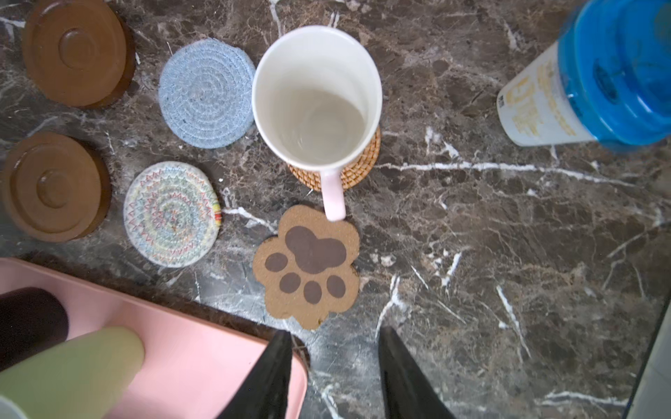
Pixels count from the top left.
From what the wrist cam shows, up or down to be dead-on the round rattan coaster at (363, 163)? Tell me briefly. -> Shift up.
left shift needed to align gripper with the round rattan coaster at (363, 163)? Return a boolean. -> false
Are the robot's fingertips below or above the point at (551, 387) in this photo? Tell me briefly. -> In the photo, the robot's fingertips are above the point at (551, 387).
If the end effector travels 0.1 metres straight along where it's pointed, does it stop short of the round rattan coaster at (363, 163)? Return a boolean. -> true
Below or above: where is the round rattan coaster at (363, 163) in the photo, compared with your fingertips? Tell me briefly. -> In the photo, the round rattan coaster at (363, 163) is above the fingertips.
